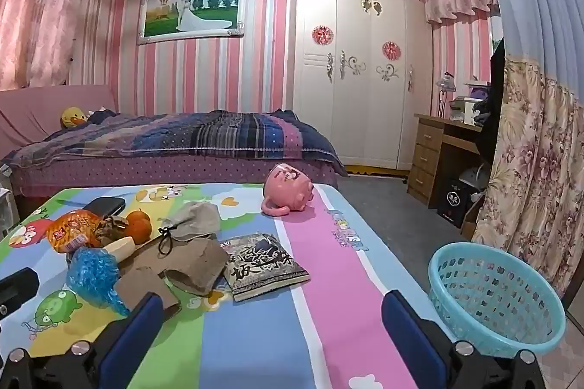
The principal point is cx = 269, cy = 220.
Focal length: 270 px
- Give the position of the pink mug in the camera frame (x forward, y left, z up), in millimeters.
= (459, -30, 44)
